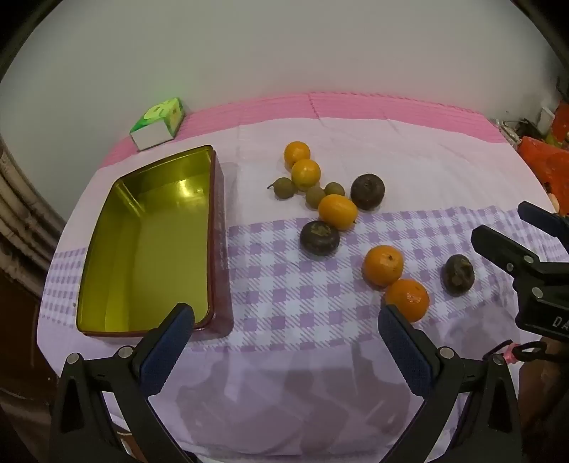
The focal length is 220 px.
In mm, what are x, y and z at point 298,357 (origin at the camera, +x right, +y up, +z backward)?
(11, -98, -165)

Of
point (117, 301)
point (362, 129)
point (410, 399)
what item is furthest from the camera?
point (362, 129)

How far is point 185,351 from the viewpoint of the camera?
17.1 cm

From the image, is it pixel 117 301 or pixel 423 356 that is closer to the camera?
pixel 423 356

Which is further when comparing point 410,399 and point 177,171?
point 177,171

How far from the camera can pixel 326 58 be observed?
1.206 feet

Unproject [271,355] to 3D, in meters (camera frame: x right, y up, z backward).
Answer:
(-0.012, -0.097, -0.167)

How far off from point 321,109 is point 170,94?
375mm

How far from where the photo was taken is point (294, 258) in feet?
0.707

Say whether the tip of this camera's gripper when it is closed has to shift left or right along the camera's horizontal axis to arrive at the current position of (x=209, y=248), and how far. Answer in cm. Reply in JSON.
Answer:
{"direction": "left", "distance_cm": 6.2}

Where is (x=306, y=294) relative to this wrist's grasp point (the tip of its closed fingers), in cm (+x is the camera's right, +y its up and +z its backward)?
(2.0, -1.4, -6.5)

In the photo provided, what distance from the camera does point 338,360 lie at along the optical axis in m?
0.160

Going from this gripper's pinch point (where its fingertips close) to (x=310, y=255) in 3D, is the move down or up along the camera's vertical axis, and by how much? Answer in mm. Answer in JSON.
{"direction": "up", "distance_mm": 21}

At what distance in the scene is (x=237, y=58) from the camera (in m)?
0.357

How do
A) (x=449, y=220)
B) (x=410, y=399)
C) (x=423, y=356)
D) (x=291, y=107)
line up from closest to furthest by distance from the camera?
(x=423, y=356) < (x=410, y=399) < (x=449, y=220) < (x=291, y=107)

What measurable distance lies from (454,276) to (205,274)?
0.255m

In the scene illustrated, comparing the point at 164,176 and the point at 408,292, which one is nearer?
the point at 408,292

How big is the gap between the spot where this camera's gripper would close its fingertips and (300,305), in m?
0.066

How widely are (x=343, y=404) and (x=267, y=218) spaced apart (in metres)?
0.203

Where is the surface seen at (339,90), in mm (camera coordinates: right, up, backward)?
(134, 373, -437)

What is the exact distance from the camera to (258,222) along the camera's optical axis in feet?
0.799

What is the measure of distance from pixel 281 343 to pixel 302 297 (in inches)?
1.82

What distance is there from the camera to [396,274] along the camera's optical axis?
0.173 m

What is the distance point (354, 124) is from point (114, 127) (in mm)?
640

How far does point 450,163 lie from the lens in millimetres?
283

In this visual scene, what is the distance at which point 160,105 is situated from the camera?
38.6cm

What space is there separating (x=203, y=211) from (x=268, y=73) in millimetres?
383
